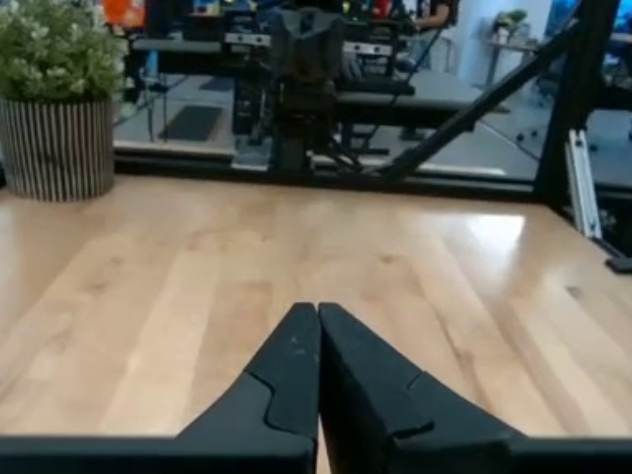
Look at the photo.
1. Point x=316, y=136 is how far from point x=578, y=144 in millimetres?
343 millimetres
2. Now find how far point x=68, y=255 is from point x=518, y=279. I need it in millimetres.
439 millimetres
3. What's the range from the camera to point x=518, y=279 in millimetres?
543 millimetres
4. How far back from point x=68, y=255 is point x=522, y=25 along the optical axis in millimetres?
4764 millimetres
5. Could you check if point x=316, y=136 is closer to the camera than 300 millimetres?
no
